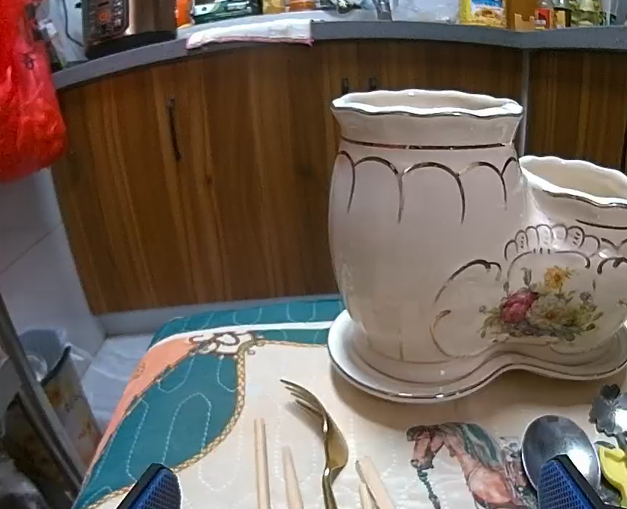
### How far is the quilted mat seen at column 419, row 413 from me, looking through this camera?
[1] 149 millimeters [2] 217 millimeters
[2] 217 millimeters

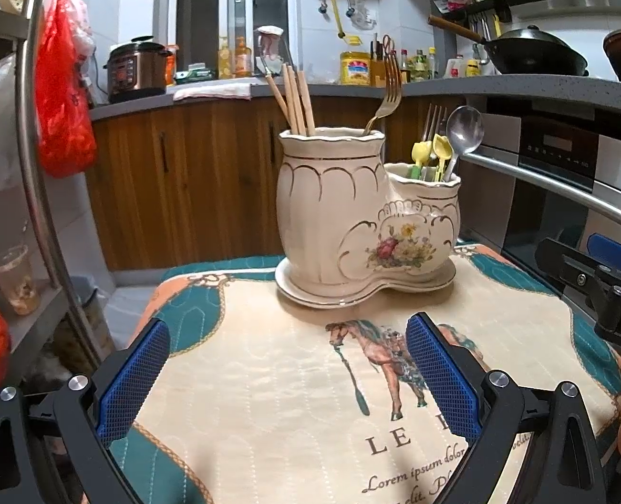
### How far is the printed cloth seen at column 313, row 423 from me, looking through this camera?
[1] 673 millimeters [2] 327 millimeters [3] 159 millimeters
[3] 159 millimeters

